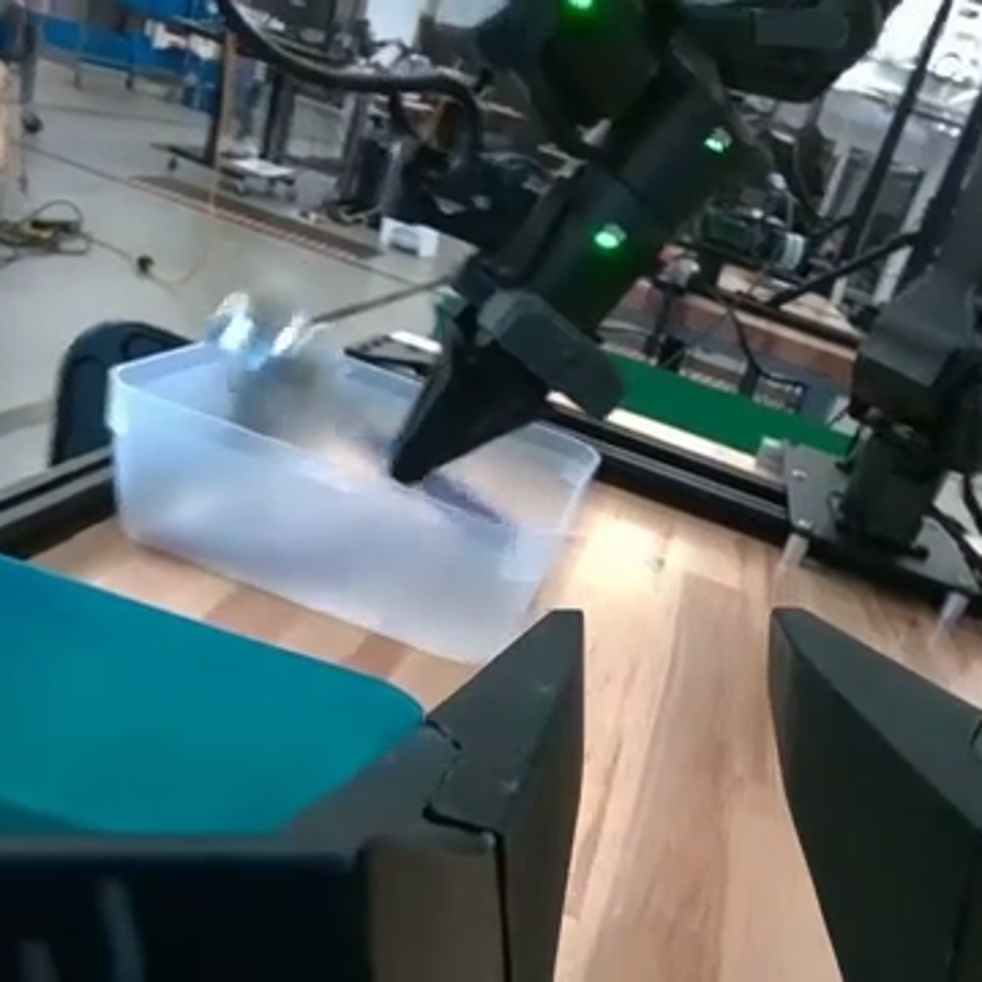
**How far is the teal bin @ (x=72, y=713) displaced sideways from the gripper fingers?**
In the left-right direction, the teal bin @ (x=72, y=713) is displaced from the claw by 14.8cm to the left.

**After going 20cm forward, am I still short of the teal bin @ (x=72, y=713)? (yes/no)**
No

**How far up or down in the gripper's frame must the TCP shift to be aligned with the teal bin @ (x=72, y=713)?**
The up/down offset of the teal bin @ (x=72, y=713) from the tool axis, in the end effector's frame, is 7.4cm down.

